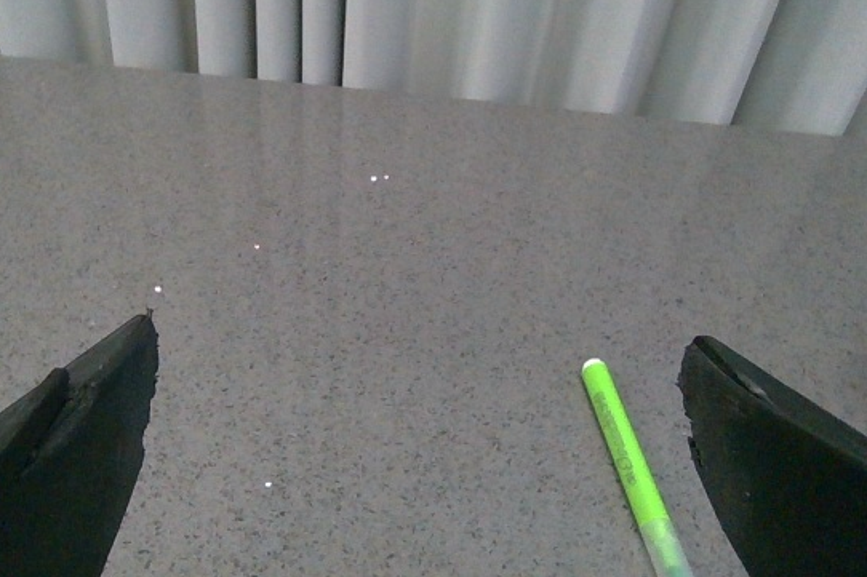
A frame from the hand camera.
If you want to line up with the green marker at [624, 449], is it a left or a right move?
right
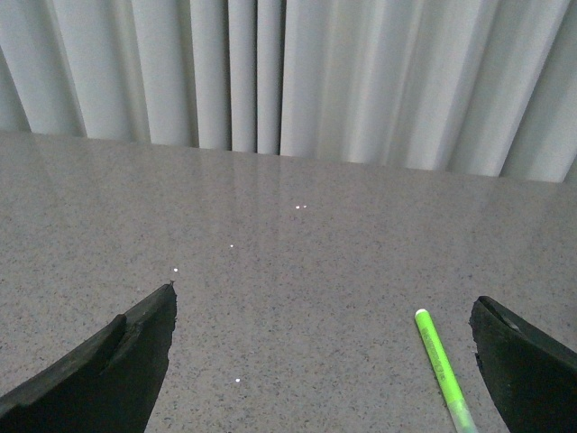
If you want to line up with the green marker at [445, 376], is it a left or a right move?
right
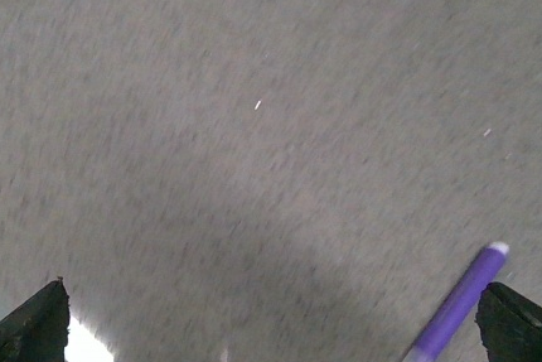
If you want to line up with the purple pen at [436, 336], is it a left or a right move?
right
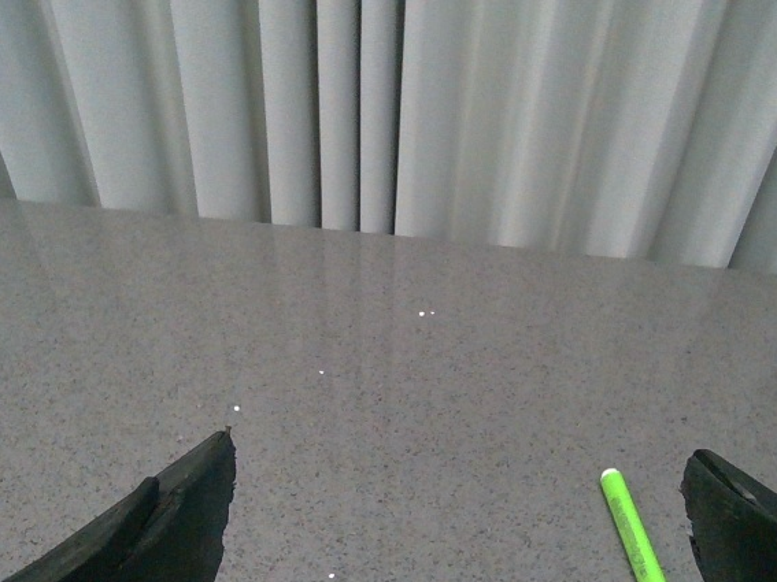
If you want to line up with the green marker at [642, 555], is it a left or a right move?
right
